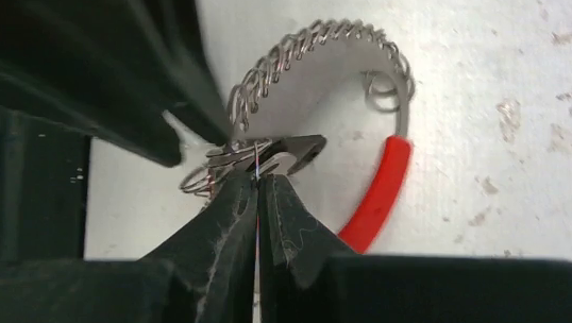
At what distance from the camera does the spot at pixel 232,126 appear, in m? I'd say 0.156 meters.
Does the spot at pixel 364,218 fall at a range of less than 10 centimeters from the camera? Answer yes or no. no
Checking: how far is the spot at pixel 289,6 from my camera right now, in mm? Its depth is about 250 millimeters.
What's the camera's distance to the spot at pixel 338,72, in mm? Looks like 197 millimeters.
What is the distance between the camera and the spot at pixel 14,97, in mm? 108 millimeters or so.
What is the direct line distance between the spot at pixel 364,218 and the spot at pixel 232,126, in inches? approx 4.0 inches
